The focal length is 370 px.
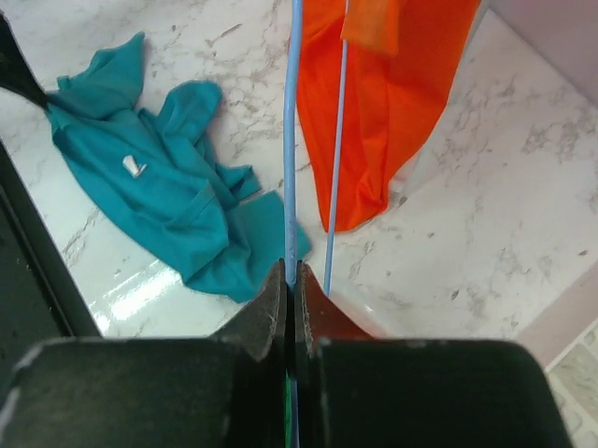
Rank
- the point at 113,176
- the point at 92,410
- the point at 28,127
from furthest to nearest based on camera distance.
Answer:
the point at 28,127 > the point at 113,176 > the point at 92,410

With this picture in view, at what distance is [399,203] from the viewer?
0.461 metres

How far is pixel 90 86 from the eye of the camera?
45.5cm

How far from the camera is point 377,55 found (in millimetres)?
342

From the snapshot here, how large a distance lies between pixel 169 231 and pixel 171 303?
9.7 centimetres

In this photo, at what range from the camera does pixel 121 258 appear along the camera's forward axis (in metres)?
0.435

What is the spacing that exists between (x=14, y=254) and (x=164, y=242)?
196 mm

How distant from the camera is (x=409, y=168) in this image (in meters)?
0.436

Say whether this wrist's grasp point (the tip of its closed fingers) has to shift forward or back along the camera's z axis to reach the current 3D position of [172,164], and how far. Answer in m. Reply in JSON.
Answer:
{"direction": "forward", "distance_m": 0.249}

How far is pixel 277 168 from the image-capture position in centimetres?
47.3

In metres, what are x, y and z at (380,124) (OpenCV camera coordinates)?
(0.089, -0.108, 0.391)

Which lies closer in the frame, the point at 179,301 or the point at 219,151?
the point at 179,301

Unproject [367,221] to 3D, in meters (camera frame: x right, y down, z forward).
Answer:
(0.087, -0.004, 0.453)

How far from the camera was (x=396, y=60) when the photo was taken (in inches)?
12.96

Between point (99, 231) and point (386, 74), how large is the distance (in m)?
0.376

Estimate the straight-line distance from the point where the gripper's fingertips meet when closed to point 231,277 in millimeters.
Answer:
241

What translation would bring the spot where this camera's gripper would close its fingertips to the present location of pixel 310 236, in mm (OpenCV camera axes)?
(18, -6, 297)

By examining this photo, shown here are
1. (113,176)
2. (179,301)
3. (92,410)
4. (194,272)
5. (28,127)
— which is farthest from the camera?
(28,127)

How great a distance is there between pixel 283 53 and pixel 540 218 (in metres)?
0.413

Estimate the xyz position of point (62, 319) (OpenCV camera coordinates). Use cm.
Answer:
(-27.1, 10.9, 41.7)

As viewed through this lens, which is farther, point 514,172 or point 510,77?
point 510,77

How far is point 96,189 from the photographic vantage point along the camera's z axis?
1.379ft

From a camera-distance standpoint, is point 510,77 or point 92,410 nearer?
point 92,410

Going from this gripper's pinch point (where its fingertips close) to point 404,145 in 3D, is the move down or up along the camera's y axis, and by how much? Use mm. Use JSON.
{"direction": "up", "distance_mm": 107}

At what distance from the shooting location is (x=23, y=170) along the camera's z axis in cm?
46.8

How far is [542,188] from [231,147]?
16.16 inches

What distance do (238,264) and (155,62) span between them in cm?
34.0
